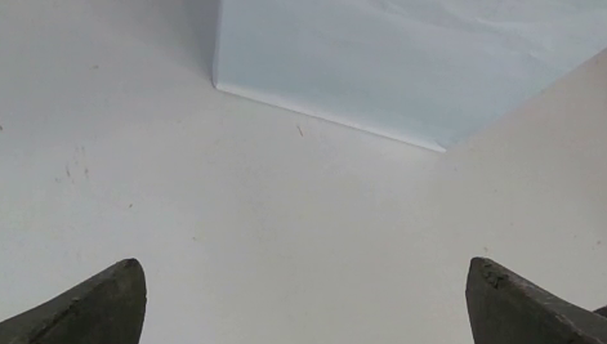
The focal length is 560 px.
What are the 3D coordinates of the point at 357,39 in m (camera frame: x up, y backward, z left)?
(0.079, -0.337, -0.033)

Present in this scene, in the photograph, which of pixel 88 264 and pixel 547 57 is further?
pixel 88 264

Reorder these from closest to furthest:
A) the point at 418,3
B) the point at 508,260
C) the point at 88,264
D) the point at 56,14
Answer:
the point at 418,3
the point at 88,264
the point at 56,14
the point at 508,260

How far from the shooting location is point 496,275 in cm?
12.6

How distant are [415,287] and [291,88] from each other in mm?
198

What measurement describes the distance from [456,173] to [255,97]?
192 mm

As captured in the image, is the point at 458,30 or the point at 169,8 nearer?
the point at 458,30

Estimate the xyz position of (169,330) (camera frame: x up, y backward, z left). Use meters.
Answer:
(-0.123, -0.423, 0.103)

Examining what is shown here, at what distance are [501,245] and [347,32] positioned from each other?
26.7 cm

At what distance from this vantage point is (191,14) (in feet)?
1.588

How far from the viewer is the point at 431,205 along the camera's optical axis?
48.8cm

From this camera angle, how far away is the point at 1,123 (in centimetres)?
43.3

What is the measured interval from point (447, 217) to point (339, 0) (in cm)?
25.2

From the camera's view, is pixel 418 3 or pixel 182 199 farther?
pixel 182 199

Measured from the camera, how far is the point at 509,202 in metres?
0.504

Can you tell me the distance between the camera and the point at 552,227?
508mm

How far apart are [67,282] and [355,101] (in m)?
0.259

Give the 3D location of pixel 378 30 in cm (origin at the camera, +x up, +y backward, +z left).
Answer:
(8.1, -32.3, -4.3)

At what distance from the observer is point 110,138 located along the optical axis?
1.466 feet

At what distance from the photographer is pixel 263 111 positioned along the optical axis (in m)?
0.478

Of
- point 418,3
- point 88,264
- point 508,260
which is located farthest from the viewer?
point 508,260

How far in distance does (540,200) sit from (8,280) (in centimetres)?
45.6

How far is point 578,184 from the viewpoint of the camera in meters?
0.523
